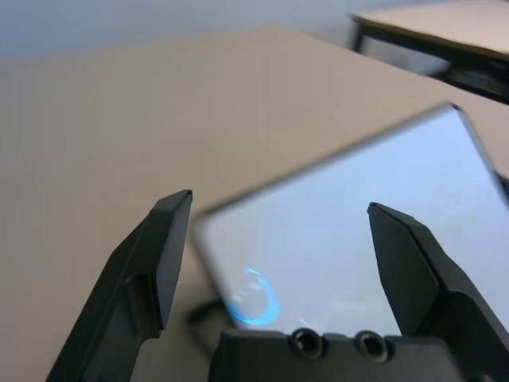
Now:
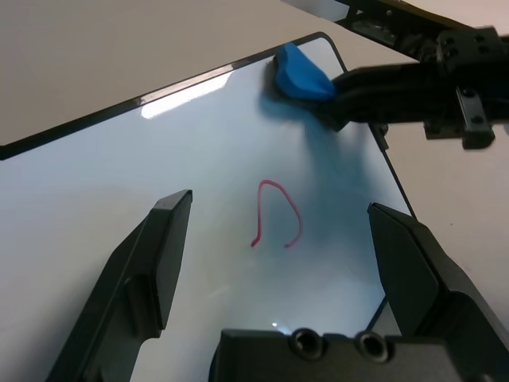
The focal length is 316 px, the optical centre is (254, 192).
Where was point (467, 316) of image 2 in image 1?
on the gripper
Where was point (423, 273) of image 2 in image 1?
on the gripper
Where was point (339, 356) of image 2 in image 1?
on the gripper
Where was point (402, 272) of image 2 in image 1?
on the gripper
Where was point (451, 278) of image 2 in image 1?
on the gripper
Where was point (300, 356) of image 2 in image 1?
on the gripper
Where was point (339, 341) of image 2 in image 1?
on the gripper
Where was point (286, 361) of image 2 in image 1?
on the gripper
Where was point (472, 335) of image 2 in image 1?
on the gripper
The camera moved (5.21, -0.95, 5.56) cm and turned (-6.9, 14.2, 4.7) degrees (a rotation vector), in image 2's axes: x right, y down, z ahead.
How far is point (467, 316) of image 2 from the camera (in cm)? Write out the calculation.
Match in image 1: it moves with the camera, so can't triangulate
Depth ≈ 7.6 cm
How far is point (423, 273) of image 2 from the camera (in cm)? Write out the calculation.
Match in image 1: it moves with the camera, so can't triangulate
Depth ≈ 8.6 cm
